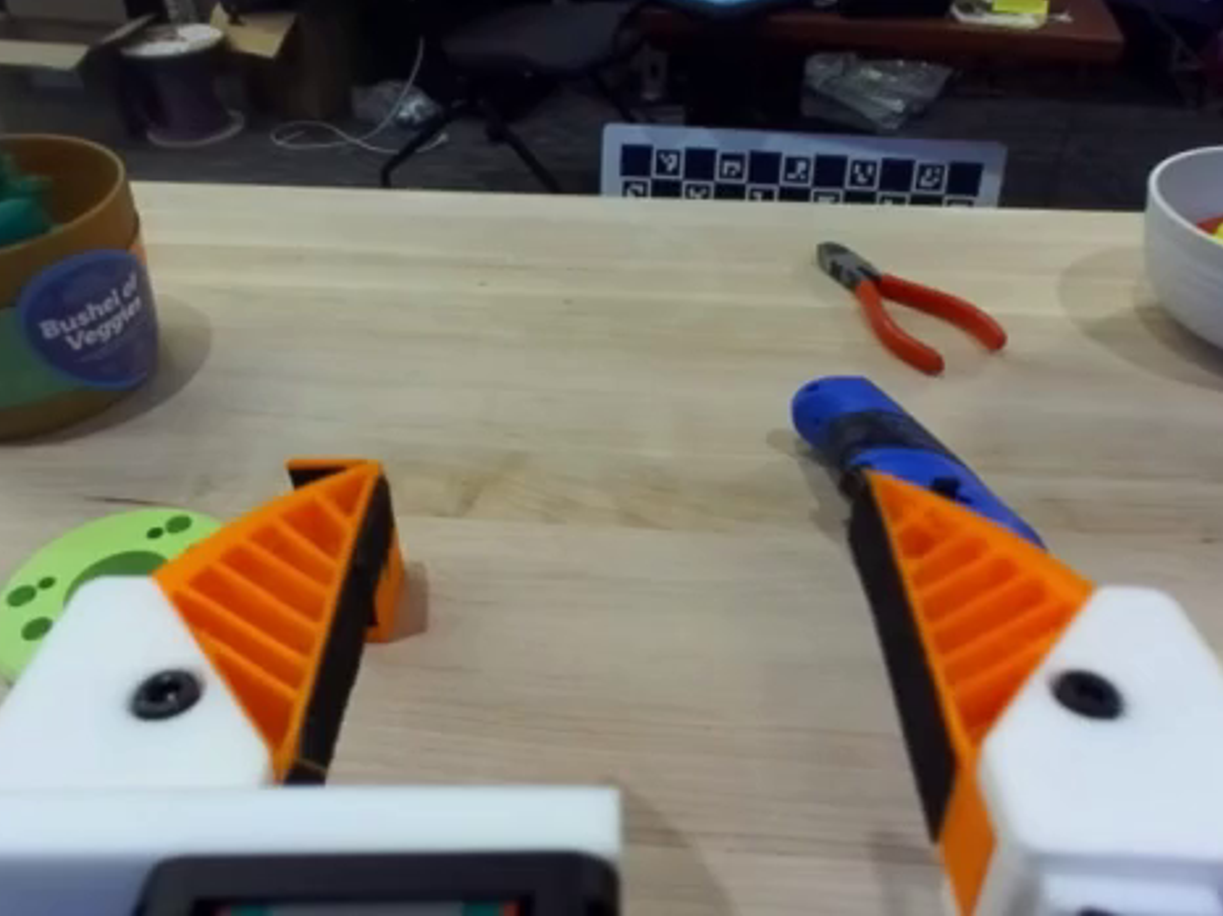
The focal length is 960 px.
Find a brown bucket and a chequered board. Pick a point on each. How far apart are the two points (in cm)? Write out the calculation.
Brown bucket: pixel (1, 337), depth ≈ 40.8 cm
Chequered board: pixel (660, 158), depth ≈ 156.8 cm
Gap in the image plane ≈ 53.5 cm
Depth gap = 156.8 - 40.8 = 116.0 cm
Straight-line distance = sqrt(gap in the image plane^2 + depth gap^2) = sqrt(53.5^2 + 116.0^2) = 127.7 cm
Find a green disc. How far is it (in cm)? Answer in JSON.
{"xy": [124, 544], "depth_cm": 36.9}
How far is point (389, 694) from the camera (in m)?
0.34
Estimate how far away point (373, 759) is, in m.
0.32
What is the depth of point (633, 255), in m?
0.59
